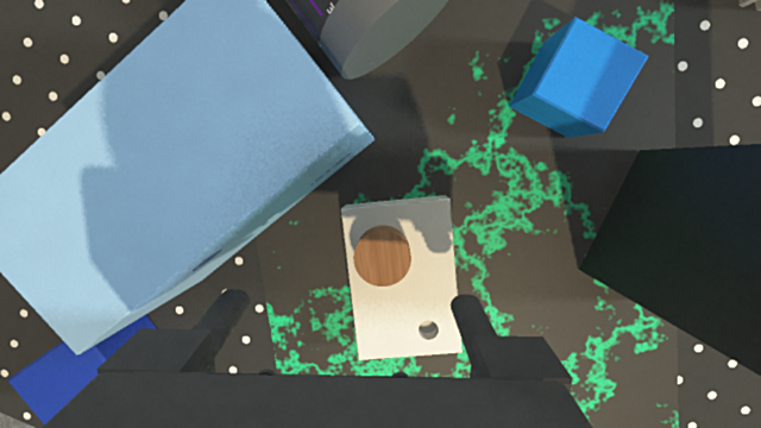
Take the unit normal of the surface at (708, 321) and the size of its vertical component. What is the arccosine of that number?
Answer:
90 degrees
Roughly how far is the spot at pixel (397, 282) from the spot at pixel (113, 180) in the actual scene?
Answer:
5 inches
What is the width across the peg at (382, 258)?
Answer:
1 inch
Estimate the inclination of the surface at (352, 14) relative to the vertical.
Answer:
60 degrees
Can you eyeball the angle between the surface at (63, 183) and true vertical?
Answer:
90 degrees
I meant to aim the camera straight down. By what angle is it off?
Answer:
8 degrees
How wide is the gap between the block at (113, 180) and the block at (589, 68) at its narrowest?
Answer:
3 inches
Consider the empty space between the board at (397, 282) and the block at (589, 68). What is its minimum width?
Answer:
2 inches
